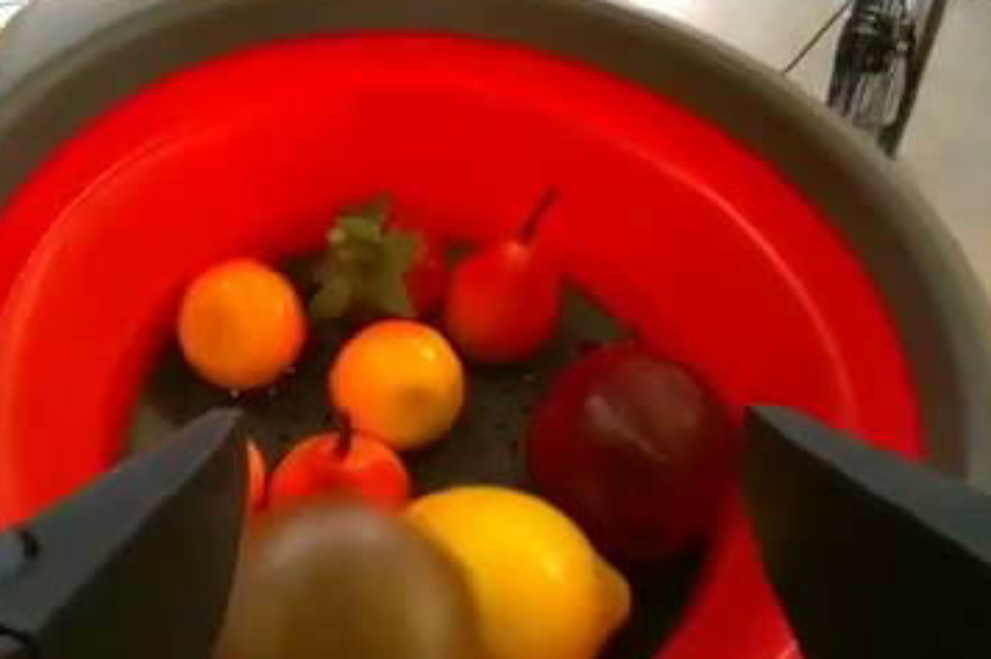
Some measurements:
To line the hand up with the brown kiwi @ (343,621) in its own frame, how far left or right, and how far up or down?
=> left 0.023 meters / down 0.043 meters
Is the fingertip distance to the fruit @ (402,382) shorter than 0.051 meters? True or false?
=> false
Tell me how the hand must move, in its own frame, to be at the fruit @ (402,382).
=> left 0.016 meters / down 0.038 meters / forward 0.091 meters
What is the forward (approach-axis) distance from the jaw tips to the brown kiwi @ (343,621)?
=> 0.018 meters
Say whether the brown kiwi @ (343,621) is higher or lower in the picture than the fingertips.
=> lower
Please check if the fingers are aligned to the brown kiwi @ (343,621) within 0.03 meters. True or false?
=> false
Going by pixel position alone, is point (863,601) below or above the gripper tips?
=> below
